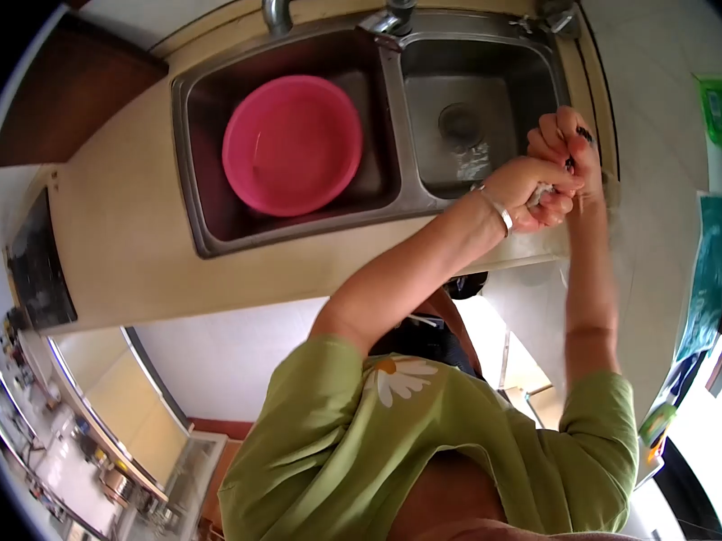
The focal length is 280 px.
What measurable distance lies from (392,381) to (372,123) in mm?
536

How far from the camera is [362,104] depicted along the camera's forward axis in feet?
1.805

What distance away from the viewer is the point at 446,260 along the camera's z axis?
248mm

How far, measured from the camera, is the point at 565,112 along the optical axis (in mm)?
172

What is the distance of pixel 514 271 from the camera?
96.6 centimetres

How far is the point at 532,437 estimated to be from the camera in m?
0.182

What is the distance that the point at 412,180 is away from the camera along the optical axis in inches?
16.50

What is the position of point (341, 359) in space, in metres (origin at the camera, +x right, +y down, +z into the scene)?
(-0.017, 0.077, 0.232)

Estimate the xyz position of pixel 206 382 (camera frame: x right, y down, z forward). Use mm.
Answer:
(-1085, 751, 1594)

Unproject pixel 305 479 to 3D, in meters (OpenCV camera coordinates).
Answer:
(-0.036, 0.122, 0.127)

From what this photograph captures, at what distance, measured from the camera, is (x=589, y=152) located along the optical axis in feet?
0.570

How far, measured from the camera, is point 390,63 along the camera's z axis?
35.6cm

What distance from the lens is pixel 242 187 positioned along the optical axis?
20.79 inches
